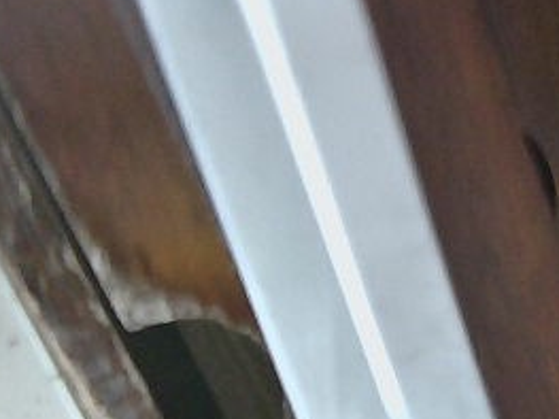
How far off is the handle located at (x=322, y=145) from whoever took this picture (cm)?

15.7 centimetres.

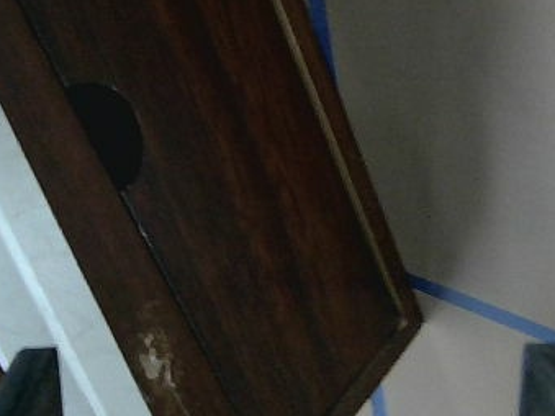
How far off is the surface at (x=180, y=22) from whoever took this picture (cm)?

26.1 centimetres.

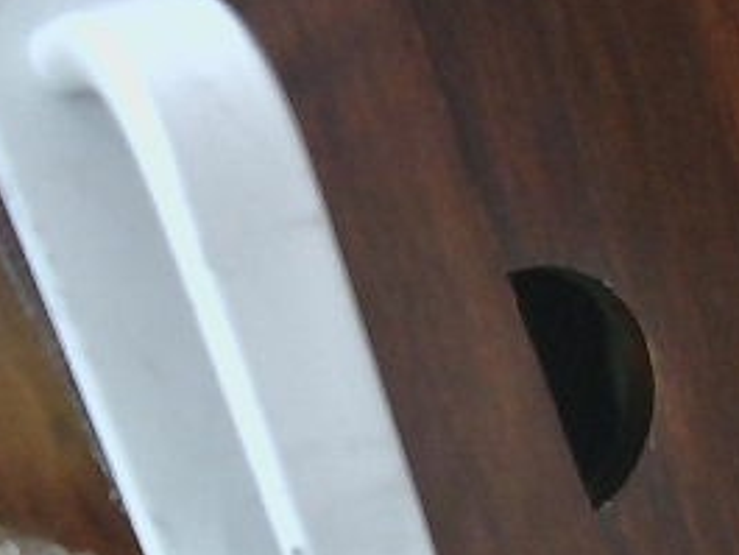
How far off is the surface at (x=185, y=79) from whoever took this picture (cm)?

13.1 centimetres.

